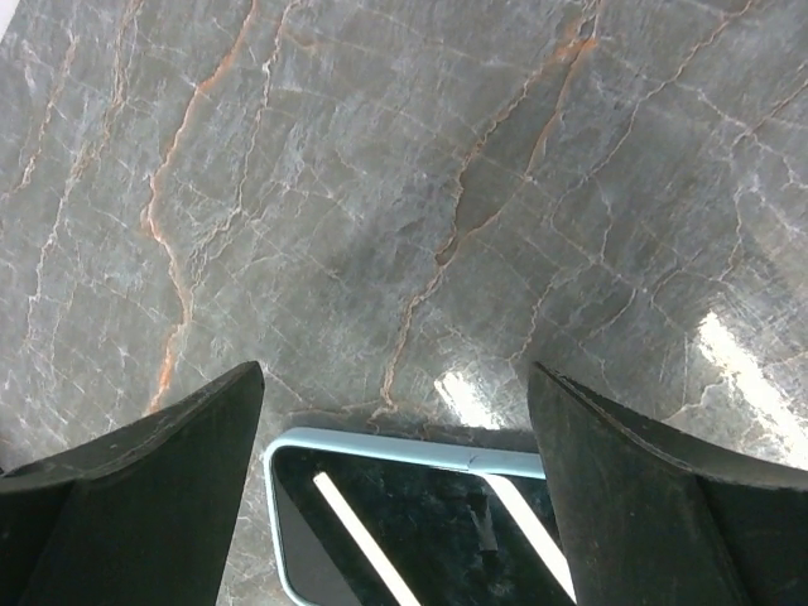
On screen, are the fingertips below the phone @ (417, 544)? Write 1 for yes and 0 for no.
0
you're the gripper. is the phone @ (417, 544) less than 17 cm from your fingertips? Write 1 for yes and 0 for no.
1
